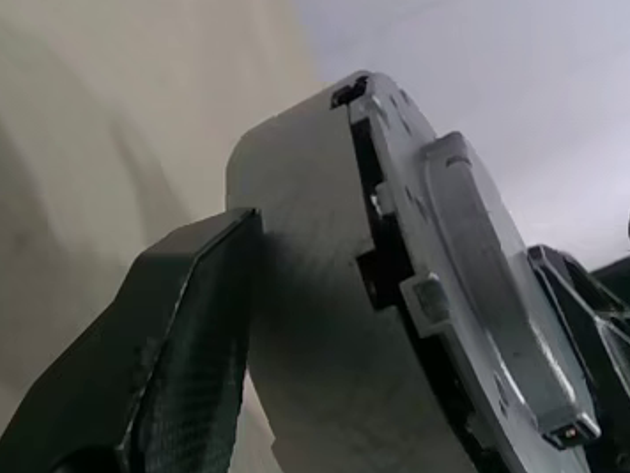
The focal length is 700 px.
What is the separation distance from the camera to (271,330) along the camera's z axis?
9.9 centimetres

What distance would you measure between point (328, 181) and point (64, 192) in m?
0.107

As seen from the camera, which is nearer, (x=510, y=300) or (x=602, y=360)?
(x=510, y=300)

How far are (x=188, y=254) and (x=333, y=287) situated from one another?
0.068 feet

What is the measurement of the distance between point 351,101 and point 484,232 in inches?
1.13

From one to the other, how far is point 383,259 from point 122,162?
15.2 centimetres

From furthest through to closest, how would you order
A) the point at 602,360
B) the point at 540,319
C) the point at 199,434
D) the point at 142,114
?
the point at 142,114 → the point at 602,360 → the point at 540,319 → the point at 199,434

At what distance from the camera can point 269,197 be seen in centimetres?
10.5

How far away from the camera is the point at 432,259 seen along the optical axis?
0.293 feet

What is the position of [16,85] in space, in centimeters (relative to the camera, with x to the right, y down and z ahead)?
(-7.5, -3.8, 18.1)

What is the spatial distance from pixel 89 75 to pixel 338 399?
16.3 centimetres

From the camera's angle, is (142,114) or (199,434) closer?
(199,434)

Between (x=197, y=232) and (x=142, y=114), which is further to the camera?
(x=142, y=114)

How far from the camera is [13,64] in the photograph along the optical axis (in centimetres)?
18.2

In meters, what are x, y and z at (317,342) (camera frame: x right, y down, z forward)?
(0.001, 0.014, 0.095)

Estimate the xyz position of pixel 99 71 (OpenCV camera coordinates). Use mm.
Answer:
(-69, -53, 229)

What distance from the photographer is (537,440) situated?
9.6 cm

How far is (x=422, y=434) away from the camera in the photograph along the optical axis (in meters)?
0.090

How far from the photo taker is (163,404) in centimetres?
6.8

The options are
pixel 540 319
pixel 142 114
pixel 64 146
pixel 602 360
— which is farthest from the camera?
pixel 142 114

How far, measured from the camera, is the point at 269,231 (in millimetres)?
102

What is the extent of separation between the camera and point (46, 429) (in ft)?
0.214

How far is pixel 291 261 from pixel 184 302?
0.025 metres
